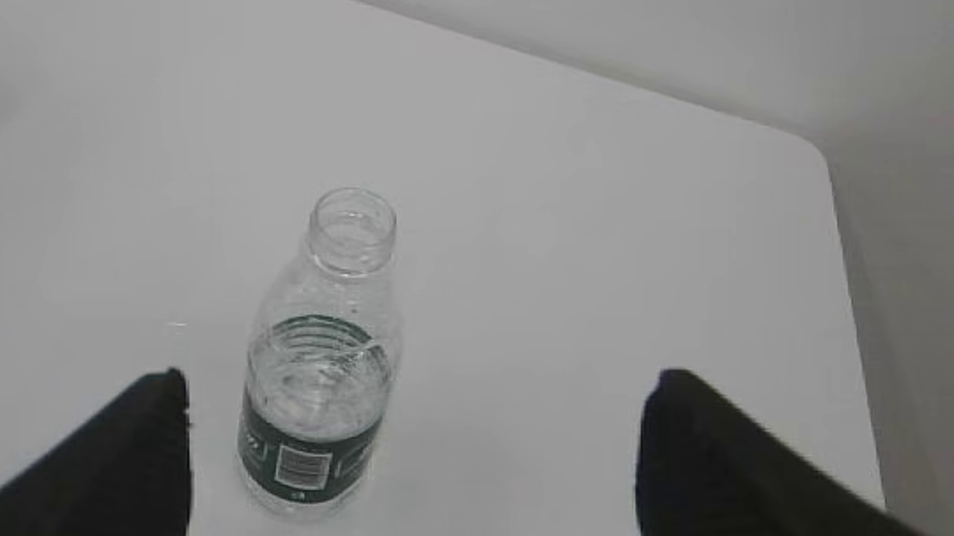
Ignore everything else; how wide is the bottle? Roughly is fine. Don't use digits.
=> six centimetres
